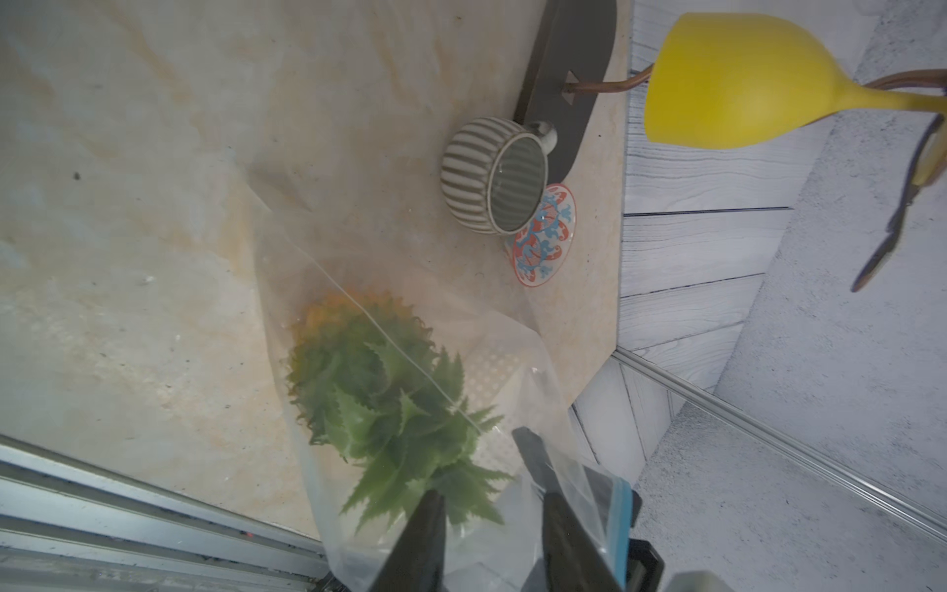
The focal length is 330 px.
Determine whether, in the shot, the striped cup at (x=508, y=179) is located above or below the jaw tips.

above

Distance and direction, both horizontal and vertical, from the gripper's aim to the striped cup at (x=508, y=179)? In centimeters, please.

right: 2.4 centimetres, up: 5.1 centimetres

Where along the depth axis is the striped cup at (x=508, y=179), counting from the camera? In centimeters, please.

approx. 33.1 centimetres

